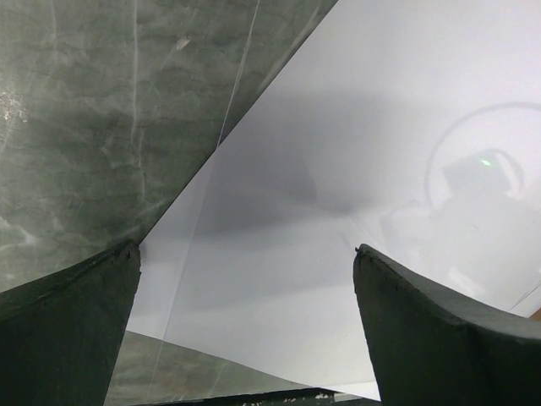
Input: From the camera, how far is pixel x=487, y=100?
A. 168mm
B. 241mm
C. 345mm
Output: A
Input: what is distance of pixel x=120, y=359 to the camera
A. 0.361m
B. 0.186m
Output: B
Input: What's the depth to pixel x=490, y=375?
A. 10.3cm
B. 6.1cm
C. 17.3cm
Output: B
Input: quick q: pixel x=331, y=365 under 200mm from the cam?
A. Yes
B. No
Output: B
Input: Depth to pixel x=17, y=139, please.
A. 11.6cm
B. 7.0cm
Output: A
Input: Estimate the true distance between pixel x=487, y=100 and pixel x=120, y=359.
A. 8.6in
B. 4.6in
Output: A
